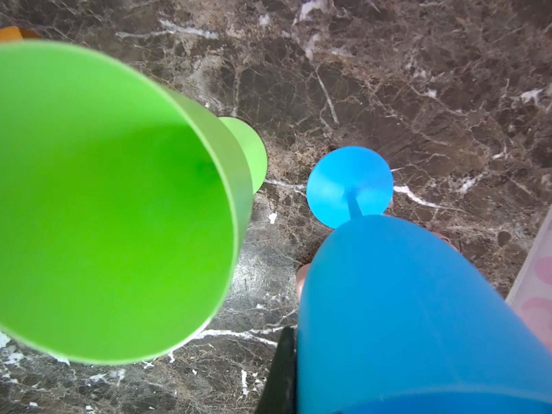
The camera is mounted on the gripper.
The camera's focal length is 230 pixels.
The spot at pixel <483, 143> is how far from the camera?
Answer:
8 in
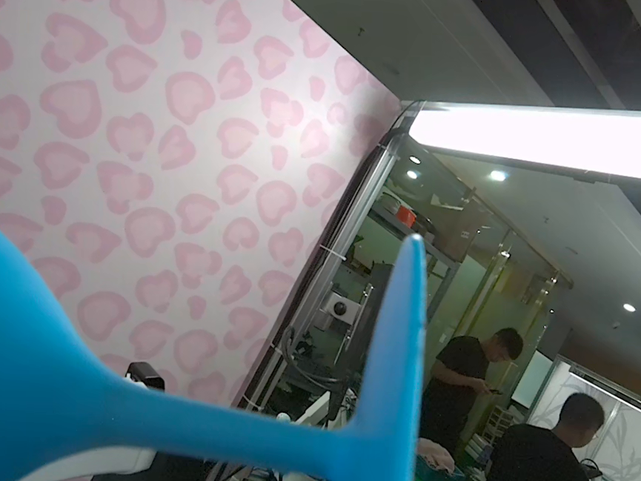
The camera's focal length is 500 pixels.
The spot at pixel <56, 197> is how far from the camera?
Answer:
28 in
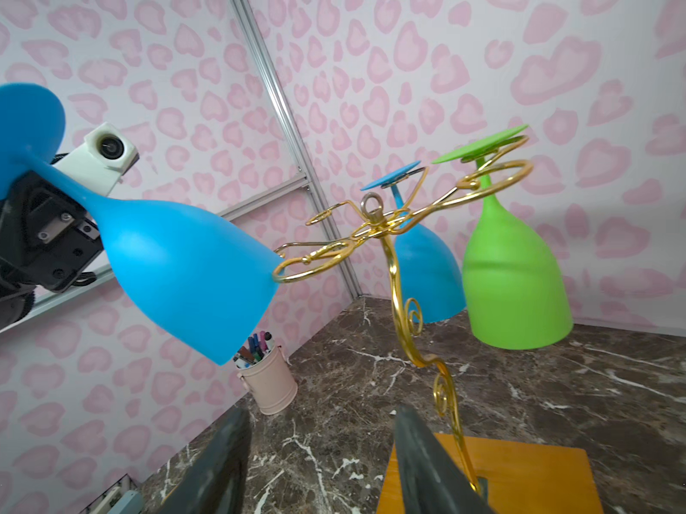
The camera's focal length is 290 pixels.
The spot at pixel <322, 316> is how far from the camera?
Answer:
36 in
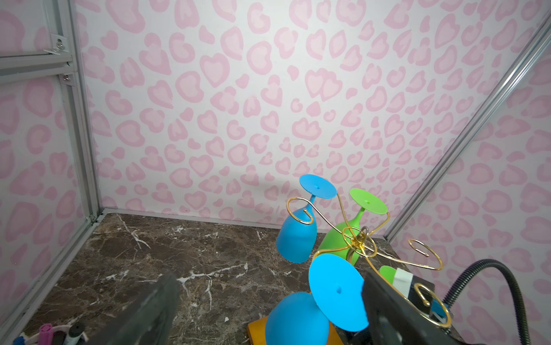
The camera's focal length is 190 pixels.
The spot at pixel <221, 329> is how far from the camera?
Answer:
17 in
